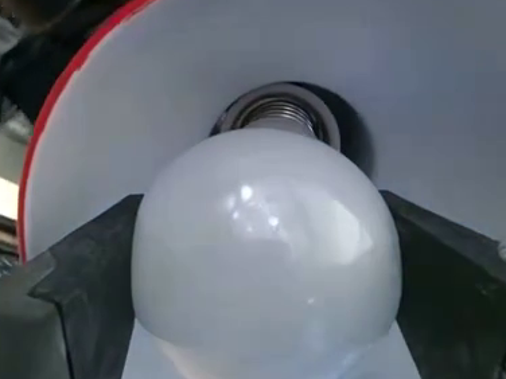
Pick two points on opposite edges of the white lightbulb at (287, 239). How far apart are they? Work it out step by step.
True size ≈ 5.3 cm
Edge pixels: (133, 239), (399, 239)
Size in pixels = 399 − 133 = 266 px
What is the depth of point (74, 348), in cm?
6.5
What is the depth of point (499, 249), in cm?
7.3
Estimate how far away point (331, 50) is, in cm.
11.3
